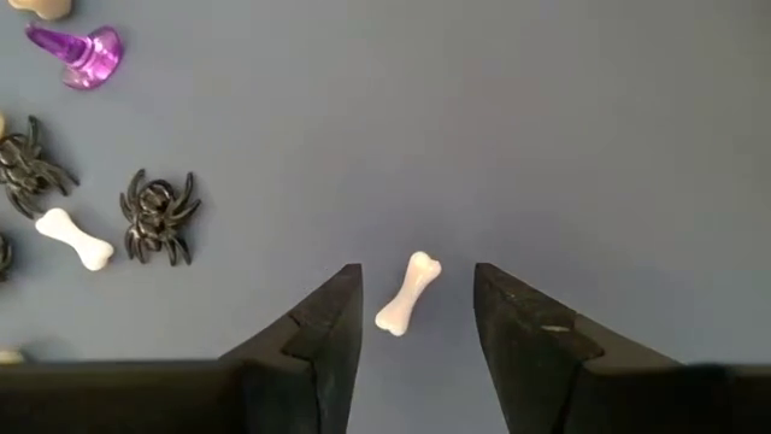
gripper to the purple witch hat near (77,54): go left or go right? Left
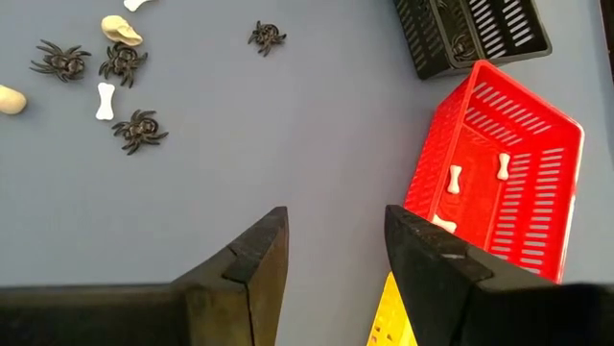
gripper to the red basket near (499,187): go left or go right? Right
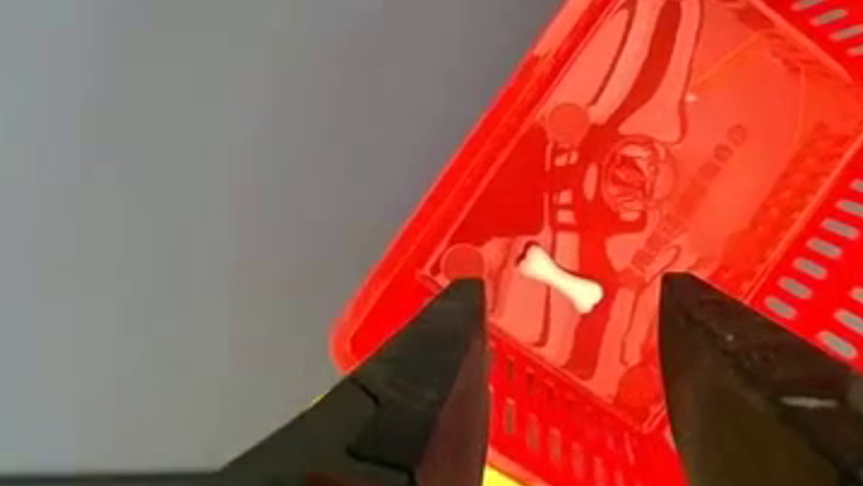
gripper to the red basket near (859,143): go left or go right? Right
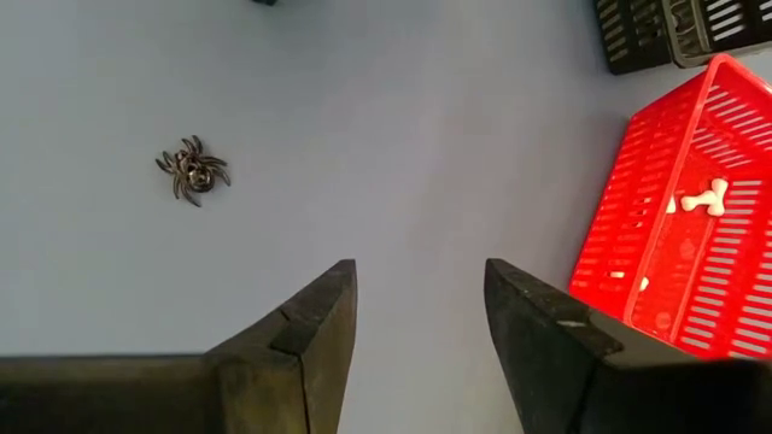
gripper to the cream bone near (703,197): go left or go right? Right
